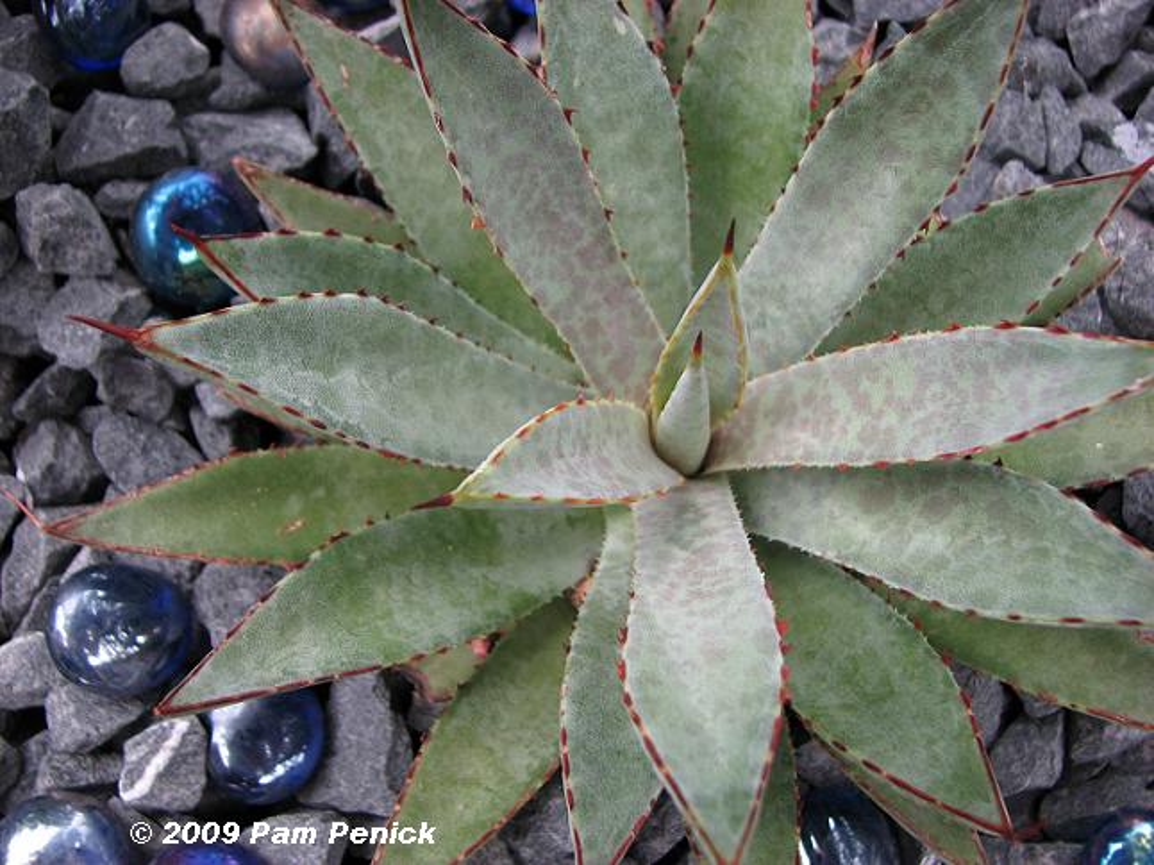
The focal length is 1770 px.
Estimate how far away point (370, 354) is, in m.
0.192
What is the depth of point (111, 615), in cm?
22.5
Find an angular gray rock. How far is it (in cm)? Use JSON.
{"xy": [361, 751], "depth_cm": 23.2}
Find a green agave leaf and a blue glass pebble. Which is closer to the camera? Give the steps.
Green agave leaf: at (365, 374), depth ~ 19.2 cm
Blue glass pebble: at (120, 629), depth ~ 22.4 cm
Depths: 19.2 < 22.4
Closer: green agave leaf
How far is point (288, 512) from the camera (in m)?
0.208
